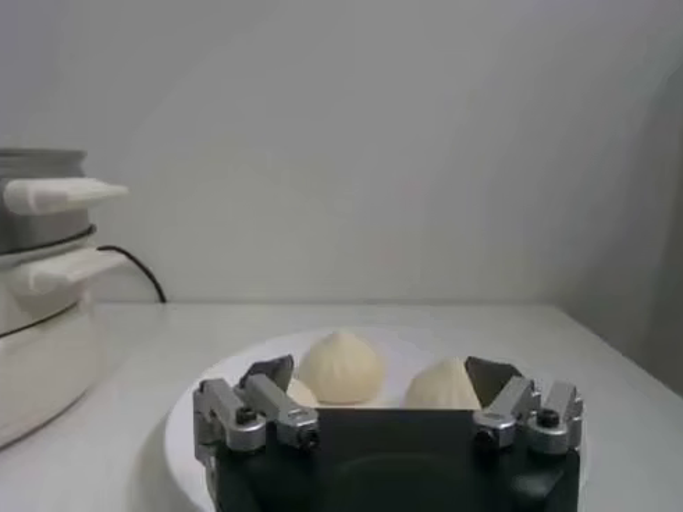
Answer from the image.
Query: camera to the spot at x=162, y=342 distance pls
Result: around 550 mm
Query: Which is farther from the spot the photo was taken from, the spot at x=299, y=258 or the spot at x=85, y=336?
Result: the spot at x=299, y=258
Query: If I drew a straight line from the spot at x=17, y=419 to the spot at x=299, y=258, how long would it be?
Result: around 405 mm
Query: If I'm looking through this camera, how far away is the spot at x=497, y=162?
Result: around 673 mm
